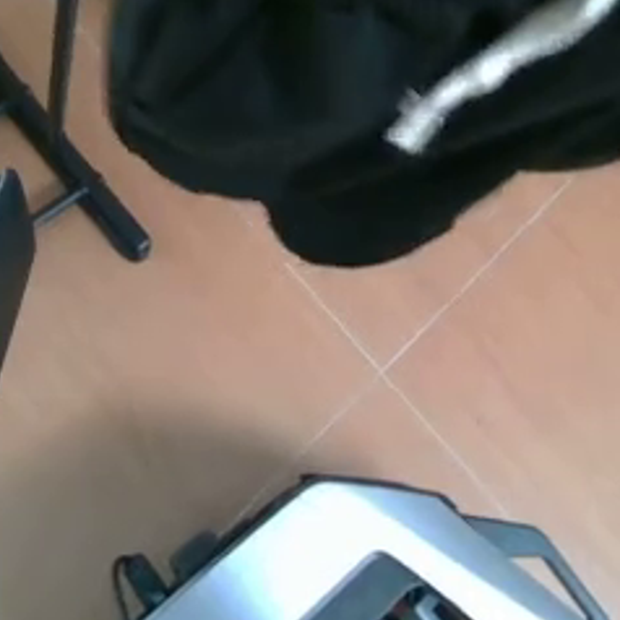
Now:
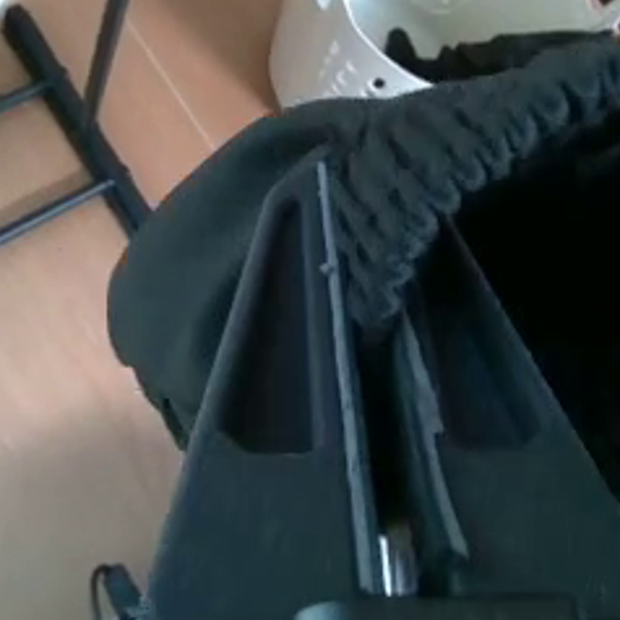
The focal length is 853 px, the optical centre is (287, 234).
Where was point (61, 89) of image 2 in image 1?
[24, 105]
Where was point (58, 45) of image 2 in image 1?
[16, 63]
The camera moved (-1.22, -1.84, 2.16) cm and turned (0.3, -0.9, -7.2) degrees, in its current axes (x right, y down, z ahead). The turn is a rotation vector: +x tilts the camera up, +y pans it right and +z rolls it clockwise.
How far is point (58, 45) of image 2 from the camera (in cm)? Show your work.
Same point in image 1: (16, 63)
Lens distortion: small
With the camera's turn undone = (16, 63) rotated by (-0.3, 0.9, 7.2) degrees = (54, 37)
Shift in y = 37 − 45 = -8 px, too small to triangulate
Estimated depth ≈ 120.6 cm
